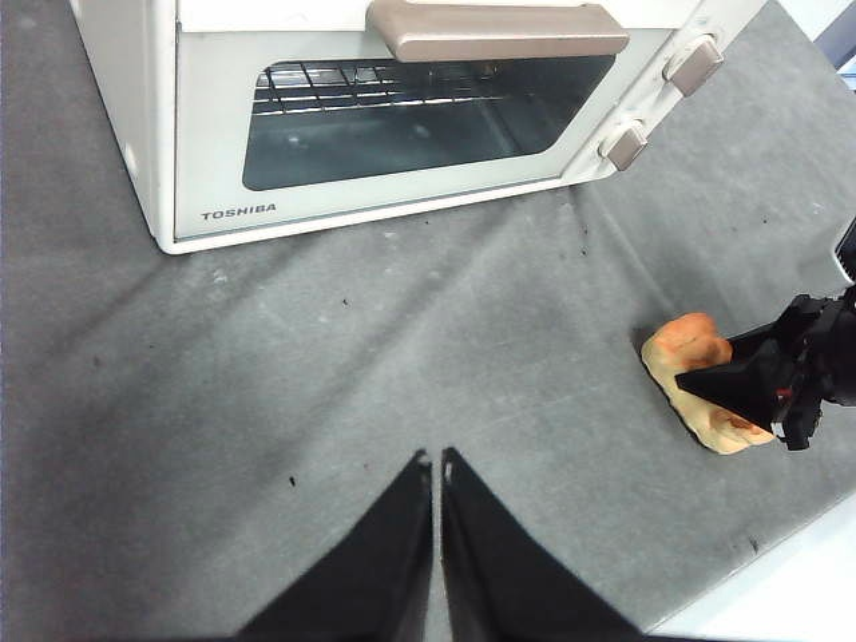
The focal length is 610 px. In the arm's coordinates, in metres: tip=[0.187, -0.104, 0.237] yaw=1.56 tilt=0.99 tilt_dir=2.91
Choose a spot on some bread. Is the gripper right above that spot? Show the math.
Bread: pixel (689, 355)
Spot straight below the gripper: (300, 611)
Gap right in the picture: about 0.251 m
Gap up in the picture: about 0.175 m
Picture right, in the arm's axes = (cos(yaw), sin(yaw)) = (cos(1.56), sin(1.56)) = (0.011, 1.000)
Picture up, in the arm's axes = (-sin(yaw), cos(yaw)) = (-1.000, 0.011)
Move = gap right * picture right + gap up * picture up = 0.251 * (0.011, 1.000) + 0.175 * (-1.000, 0.011) = (-0.172, 0.253) m
Goal = tip + move = (0.187, -0.104) + (-0.172, 0.253) = (0.015, 0.149) m
Distance to move = sqrt((-0.172)^2 + 0.253^2) = 0.306 m
Lined up (within 0.02 m)? 0.306 >= 0.02, so no
